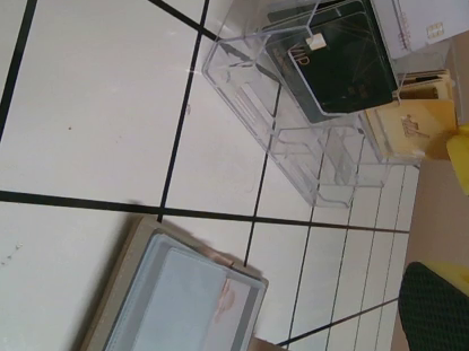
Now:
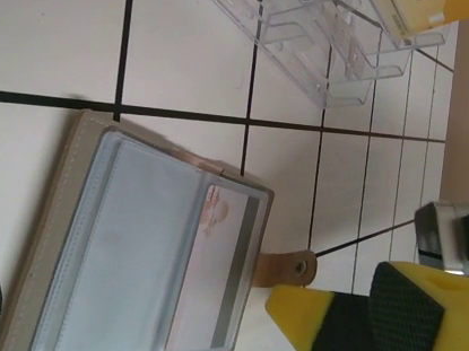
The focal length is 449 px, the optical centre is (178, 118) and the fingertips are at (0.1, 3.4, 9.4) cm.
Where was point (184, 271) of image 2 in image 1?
out of view
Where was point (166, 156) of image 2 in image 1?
[194, 252]
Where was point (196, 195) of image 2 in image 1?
[212, 287]
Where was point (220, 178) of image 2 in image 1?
[231, 271]
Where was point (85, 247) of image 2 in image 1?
[134, 337]
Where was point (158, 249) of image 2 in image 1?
[180, 334]
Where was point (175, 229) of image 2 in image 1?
[194, 317]
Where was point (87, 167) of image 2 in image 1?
[138, 263]
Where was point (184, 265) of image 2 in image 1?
[198, 348]
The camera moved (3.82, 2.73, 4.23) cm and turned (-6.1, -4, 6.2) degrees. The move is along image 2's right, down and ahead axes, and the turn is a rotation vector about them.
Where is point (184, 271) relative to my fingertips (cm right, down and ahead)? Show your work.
Same point in image 1: out of view, so can't triangulate
Depth ≈ 22.1 cm
Right of the camera = (x − centre x) × depth ÷ focal length = (184 − 178) × 22.1 ÷ 449 = 0.3 cm
Down from the camera = (y − centre y) × depth ÷ focal length = (271 − 118) × 22.1 ÷ 449 = 7.5 cm
Offset = (right, down, depth) − fingertips = (0.3, 7.5, 22.1) − (0.1, 3.4, 9.4) = (0.2, 4.1, 12.7) cm
Between the fingers? no
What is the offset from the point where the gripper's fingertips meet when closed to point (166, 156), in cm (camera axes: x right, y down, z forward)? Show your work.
Same point in image 1: (194, 252)
Lens distortion: small
Corrected for the turn = (194, 252) rotated by (6.1, 4, -6.2) degrees = (236, 198)
Shift in x = 236 − 166 = 70 px
Pixels from centre = 236 − 178 = 58 px
Depth = (focal length × move right − pixels from centre × move ahead) ÷ shift = (449 × 3.82 − 58 × 4.23) ÷ 70 = (1715.18 − 245.34) ÷ 70 = 1469.84 ÷ 70 = 21.0 cm
Right of the camera = (x − centre x) × depth ÷ focal length = (166 − 178) × 21.0 ÷ 449 = -0.6 cm
Down from the camera = (y − centre y) × depth ÷ focal length = (156 − 118) × 21.0 ÷ 449 = 1.8 cm
Offset = (right, down, depth) − fingertips = (-0.6, 1.8, 21.0) − (0.1, 3.4, 9.4) = (-0.7, -1.6, 11.6) cm
Between the fingers? no
